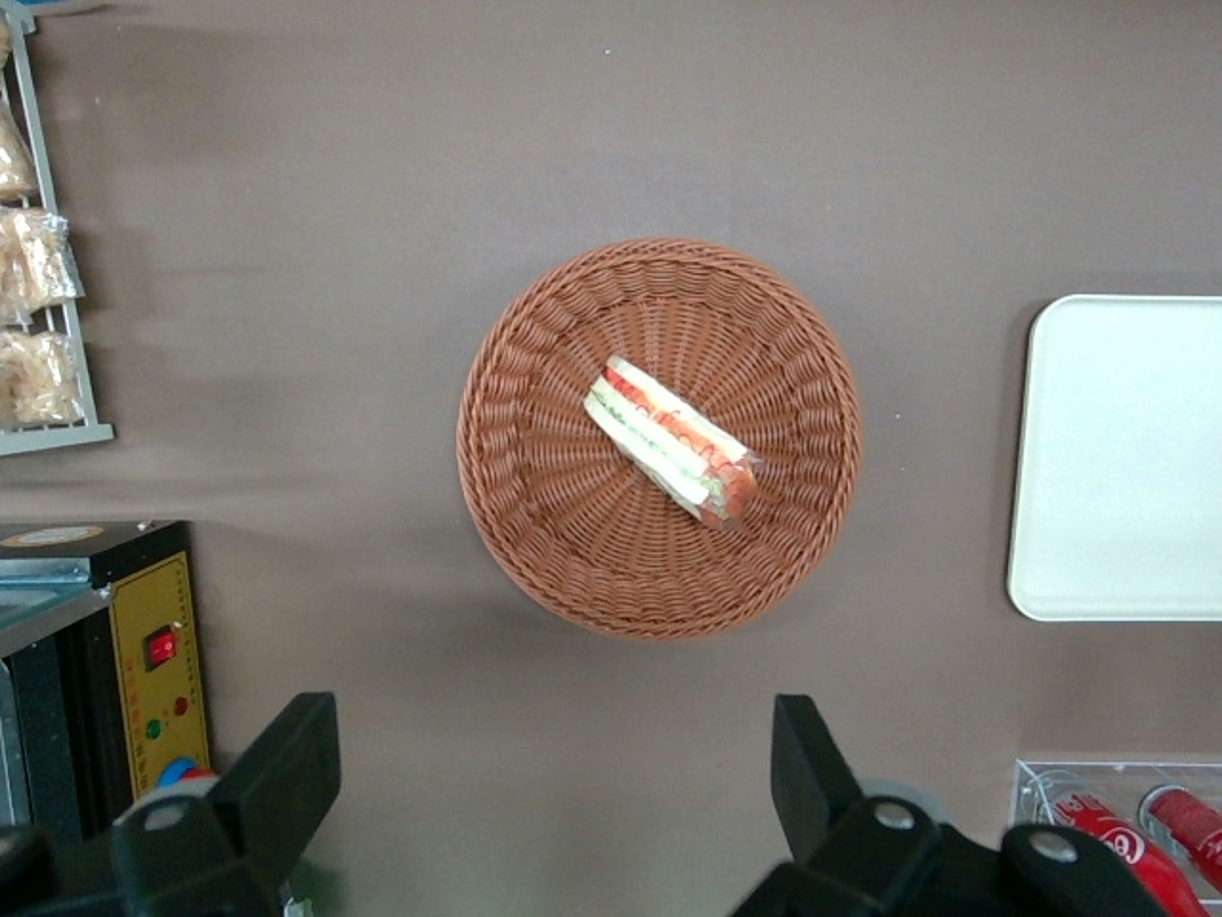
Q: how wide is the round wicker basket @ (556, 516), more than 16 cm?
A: Yes
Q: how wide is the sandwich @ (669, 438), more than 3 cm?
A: Yes
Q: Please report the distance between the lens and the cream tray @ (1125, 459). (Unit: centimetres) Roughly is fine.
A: 60
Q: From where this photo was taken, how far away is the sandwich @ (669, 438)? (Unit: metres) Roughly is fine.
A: 0.48
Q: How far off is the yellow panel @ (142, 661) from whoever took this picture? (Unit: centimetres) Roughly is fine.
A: 52
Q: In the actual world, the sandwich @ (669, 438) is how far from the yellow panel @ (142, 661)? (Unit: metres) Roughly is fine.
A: 0.41
